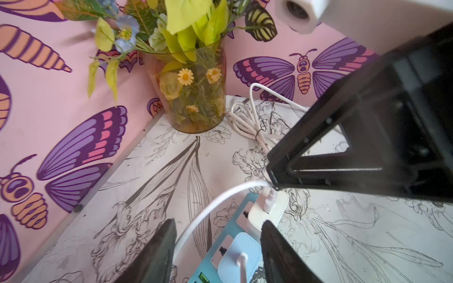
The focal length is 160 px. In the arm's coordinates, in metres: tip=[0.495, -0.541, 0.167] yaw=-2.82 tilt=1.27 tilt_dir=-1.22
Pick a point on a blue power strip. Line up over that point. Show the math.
Blue power strip: pixel (206, 273)
Spot straight below the gripper: (226, 258)
Offset right in the image ≈ -0.024 m
Offset up in the image ≈ -0.005 m
Image right, in the arm's axes = (cos(yaw), sin(yaw)) = (cos(-2.82), sin(-2.82)) = (-0.949, -0.316)
Image up, in the arm's axes = (-sin(yaw), cos(yaw)) = (0.316, -0.949)
Move = offset right × image right + offset up × image up = -0.024 × (-0.949, -0.316) + (-0.005) × (0.316, -0.949) = (0.021, 0.012) m
New position = tip + move = (0.495, -0.541) + (0.021, 0.012) = (0.516, -0.529) m
Length of the move = √(0.021² + 0.012²) = 0.024 m
Already lined up (within 0.02 m)? 0.024 ≥ 0.02, so no
